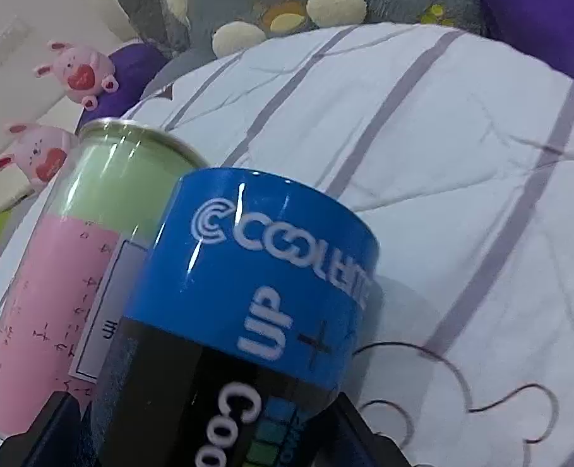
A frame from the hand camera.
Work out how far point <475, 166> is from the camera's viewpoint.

Approx. 5.2 inches

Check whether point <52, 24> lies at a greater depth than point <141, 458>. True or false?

True

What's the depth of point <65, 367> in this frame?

Approx. 4.4 inches

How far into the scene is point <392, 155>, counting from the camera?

Approx. 5.9 inches

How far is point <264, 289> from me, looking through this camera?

Approx. 3.3 inches

